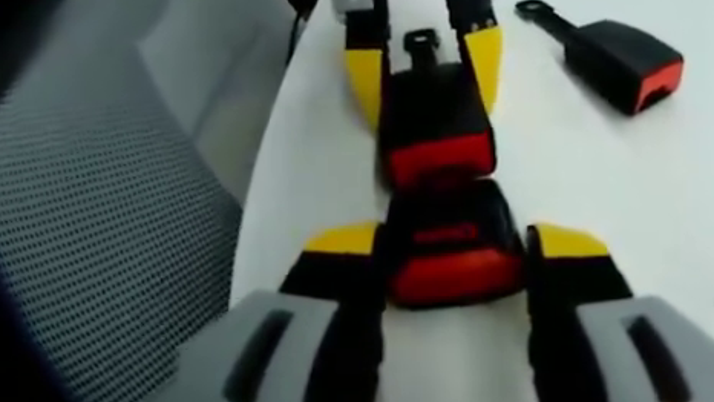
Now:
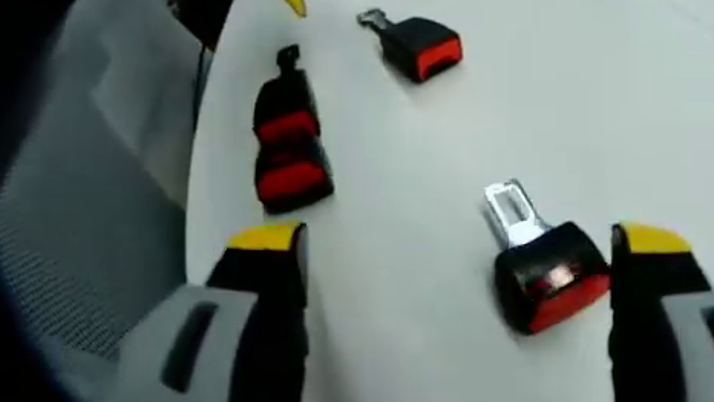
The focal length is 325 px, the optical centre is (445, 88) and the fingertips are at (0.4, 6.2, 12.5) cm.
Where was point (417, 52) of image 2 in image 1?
[641, 76]
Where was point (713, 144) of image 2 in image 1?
out of view
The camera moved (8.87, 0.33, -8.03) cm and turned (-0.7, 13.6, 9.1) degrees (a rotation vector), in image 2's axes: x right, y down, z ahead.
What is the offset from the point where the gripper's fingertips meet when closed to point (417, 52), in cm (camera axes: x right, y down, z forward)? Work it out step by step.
In image 1: (641, 76)
Lens distortion: too large to triangulate
Depth ~ 25.7 cm
Right of the camera = (x - centre x) * depth / focal length = (417 - 445) * 25.7 / 325 = -2.2 cm
Down from the camera = (y - centre y) * depth / focal length = (52 - 88) * 25.7 / 325 = -2.8 cm
Offset = (right, down, depth) - fingertips = (-2.2, -2.8, 25.7) - (0.4, 6.2, 12.5) = (-2.6, -9.0, 13.2) cm
Between the fingers? no
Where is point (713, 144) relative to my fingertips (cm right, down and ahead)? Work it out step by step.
In image 1: out of view, so can't triangulate
Depth ~ 19.2 cm
Right of the camera ~ 21.4 cm
Down from the camera ~ 4.5 cm
Offset = (right, down, depth) - fingertips = (21.4, 4.5, 19.2) - (0.4, 6.2, 12.5) = (21.0, -1.7, 6.7) cm
Between the fingers? no
